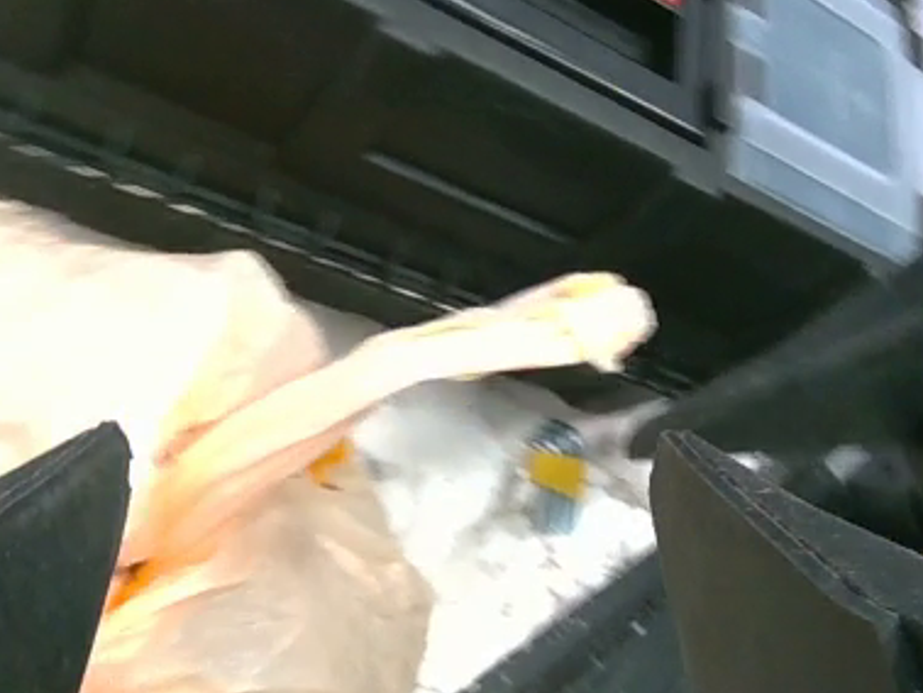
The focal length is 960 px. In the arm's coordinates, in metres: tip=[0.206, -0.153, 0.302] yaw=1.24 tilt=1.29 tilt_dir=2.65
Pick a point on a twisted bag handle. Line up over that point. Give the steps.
Twisted bag handle: at (448, 347)
Where the gripper would land: (203, 543)
Gap right in the picture: about 0.027 m
Gap up in the picture: about 0.032 m
Picture right, in the arm's axes = (cos(yaw), sin(yaw)) = (cos(1.24), sin(1.24)) = (0.325, 0.946)
Picture up, in the arm's axes = (-sin(yaw), cos(yaw)) = (-0.946, 0.325)
Move = gap right * picture right + gap up * picture up = 0.027 * (0.325, 0.946) + 0.032 * (-0.946, 0.325) = (-0.021, 0.036) m
New position = tip + move = (0.206, -0.153) + (-0.021, 0.036) = (0.185, -0.117) m
Distance to move = sqrt((-0.021)^2 + 0.036^2) = 0.042 m
Lined up before moving (within 0.02 m)? 0.042 >= 0.02, so no
